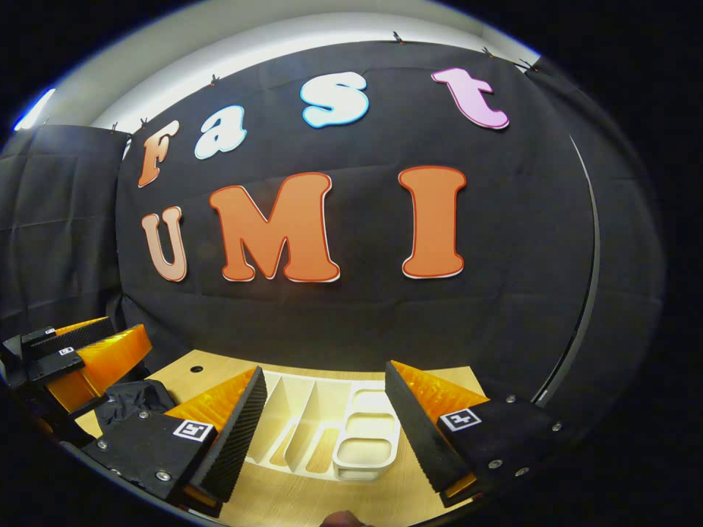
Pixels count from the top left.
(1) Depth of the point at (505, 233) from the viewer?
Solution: About 51.0 centimeters.
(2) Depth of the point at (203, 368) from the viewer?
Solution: About 65.1 centimeters.
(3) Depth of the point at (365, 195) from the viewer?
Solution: About 52.3 centimeters.
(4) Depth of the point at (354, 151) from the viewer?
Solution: About 50.3 centimeters.
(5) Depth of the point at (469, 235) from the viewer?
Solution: About 52.2 centimeters.
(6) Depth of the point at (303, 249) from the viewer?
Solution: About 57.2 centimeters.
